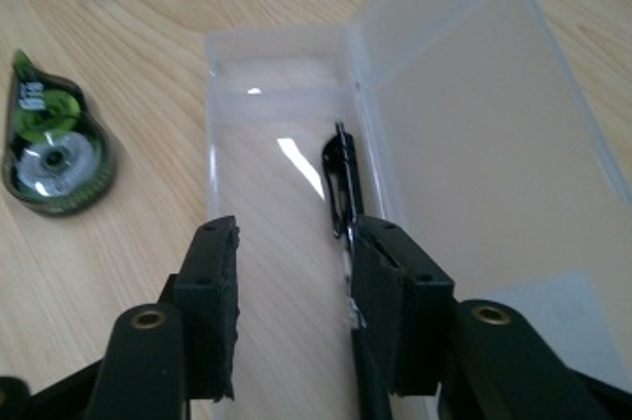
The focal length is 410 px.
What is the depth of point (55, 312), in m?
0.169
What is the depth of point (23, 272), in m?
0.176
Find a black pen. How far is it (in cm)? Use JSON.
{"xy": [340, 169], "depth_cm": 18.7}
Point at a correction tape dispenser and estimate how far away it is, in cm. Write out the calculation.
Position in the image: (57, 167)
Endpoints: (5, 130), (108, 141)
Apparent span = sqrt((108 - 5)**2 + (141 - 130)**2) = 104 px
True span ~ 4.7 cm
Distance = focal length * true span / apparent span = 410 * 4.7 / 104 = 18.5 cm
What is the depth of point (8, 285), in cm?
17.3
